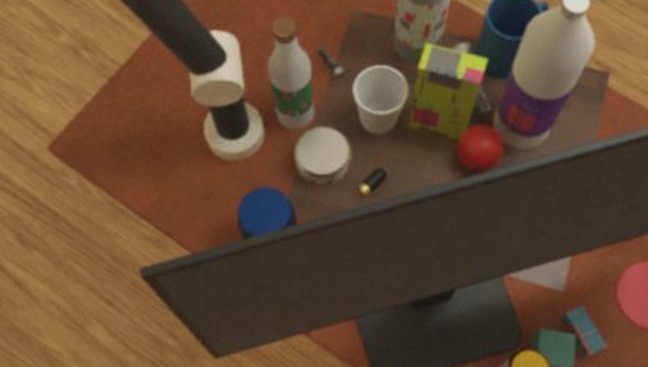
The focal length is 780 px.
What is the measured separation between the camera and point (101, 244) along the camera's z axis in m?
1.960

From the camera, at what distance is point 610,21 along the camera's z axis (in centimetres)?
217.1

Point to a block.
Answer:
[556, 348]

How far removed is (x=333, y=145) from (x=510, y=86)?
0.269m

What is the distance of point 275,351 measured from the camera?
1.842m

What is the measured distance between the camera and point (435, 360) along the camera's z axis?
42.12 inches

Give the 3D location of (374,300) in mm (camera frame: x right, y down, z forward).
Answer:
(60, 140, 931)

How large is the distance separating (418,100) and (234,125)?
270 mm

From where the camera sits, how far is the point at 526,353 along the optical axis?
94.8cm

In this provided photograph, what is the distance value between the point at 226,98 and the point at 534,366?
1.713ft

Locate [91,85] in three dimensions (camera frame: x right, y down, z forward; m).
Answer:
(-0.634, -0.266, 2.140)

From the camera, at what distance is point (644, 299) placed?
3.612 ft

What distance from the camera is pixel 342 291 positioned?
85.3 centimetres

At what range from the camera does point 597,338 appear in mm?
1053
